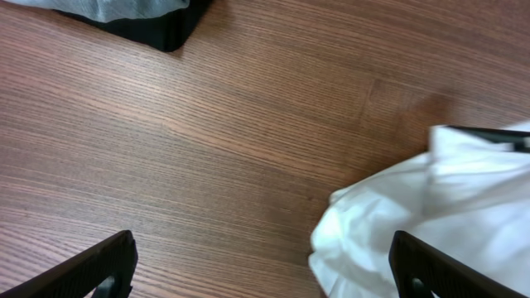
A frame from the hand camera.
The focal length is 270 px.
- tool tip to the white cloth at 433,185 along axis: 12.9 cm
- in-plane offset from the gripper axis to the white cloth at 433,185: right 15.1 cm, down 6.1 cm
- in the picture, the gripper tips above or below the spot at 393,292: above
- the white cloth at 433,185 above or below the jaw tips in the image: above
